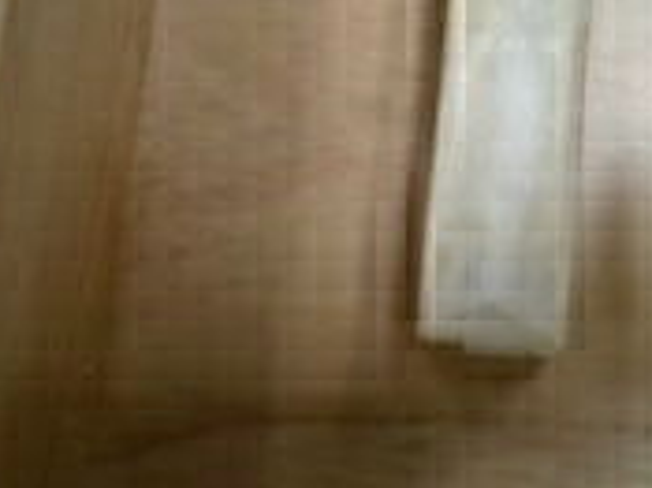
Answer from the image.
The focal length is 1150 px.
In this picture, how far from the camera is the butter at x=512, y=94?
24.9 centimetres
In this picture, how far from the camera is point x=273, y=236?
28.2 centimetres
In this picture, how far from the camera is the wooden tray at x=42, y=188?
23.4 centimetres
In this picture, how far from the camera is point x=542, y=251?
24.3 centimetres
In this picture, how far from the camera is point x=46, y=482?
25.0 centimetres
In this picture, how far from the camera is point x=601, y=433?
26.5 centimetres
